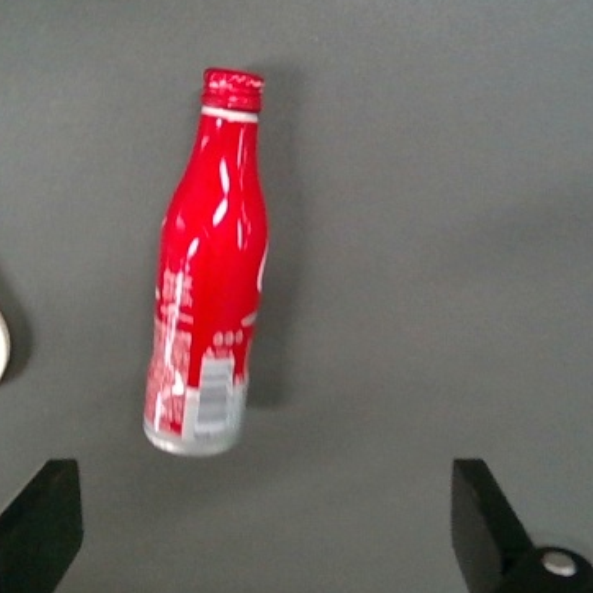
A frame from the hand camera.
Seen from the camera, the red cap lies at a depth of 0.27 m.
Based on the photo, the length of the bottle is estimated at 0.18 m.
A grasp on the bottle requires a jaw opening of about 0.05 m.
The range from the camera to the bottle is 0.28 m.
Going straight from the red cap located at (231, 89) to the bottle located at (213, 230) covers 0.06 m.
